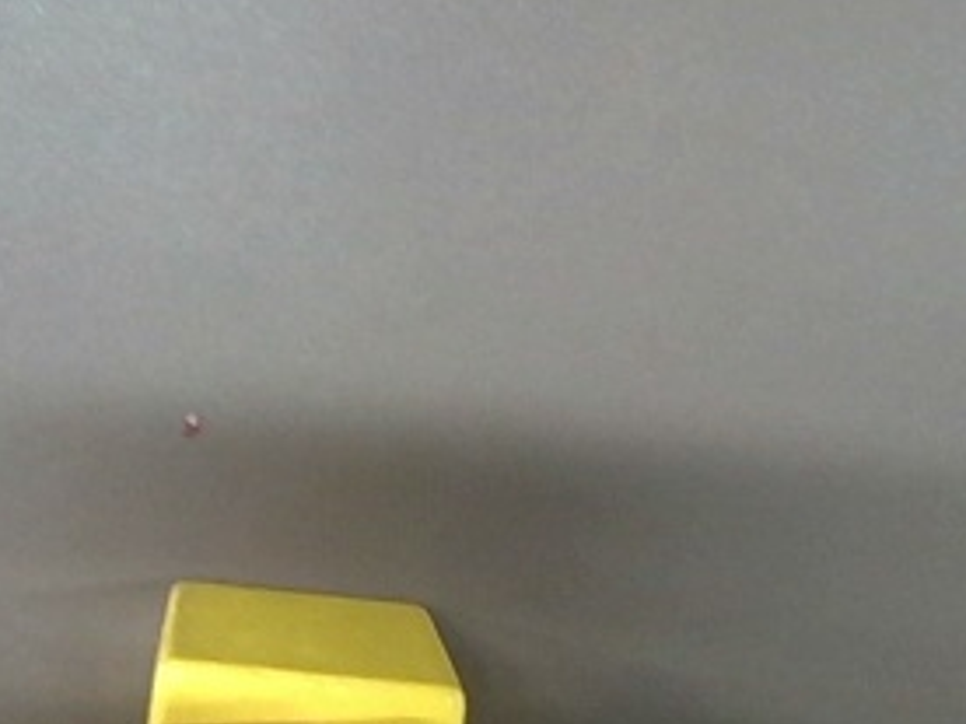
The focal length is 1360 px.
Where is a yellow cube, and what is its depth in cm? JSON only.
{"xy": [260, 662], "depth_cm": 22.1}
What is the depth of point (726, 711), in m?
0.269
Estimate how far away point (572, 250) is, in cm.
25.9
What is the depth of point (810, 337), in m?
0.264
